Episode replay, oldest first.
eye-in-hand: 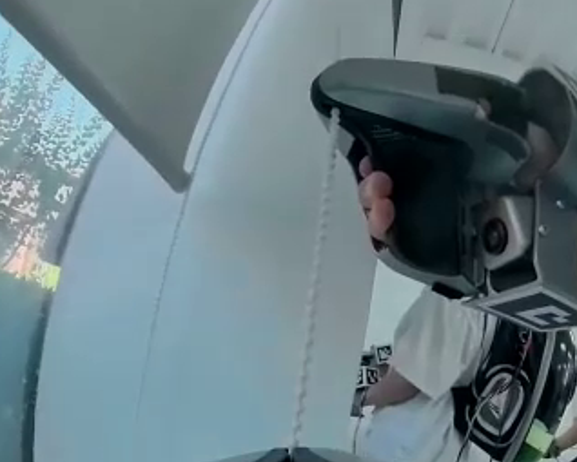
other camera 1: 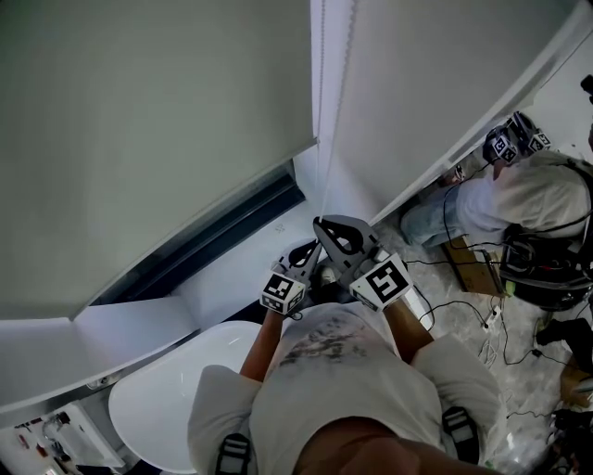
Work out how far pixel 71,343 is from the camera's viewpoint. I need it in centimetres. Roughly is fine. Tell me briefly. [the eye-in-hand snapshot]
Pixel 71,343 has a depth from the camera of 26 cm.
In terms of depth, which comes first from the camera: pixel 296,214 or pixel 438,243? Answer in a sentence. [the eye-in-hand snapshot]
Comparing how far pixel 296,214 and pixel 438,243 are from the camera, the nearer is pixel 438,243.
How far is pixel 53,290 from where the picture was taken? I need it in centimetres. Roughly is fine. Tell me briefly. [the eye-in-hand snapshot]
The picture puts pixel 53,290 at a depth of 29 cm.
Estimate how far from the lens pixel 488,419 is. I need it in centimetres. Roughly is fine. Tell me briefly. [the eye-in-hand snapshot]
The depth at pixel 488,419 is 44 cm.
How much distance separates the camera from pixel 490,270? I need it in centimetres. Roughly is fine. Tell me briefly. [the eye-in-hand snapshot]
The depth at pixel 490,270 is 12 cm.
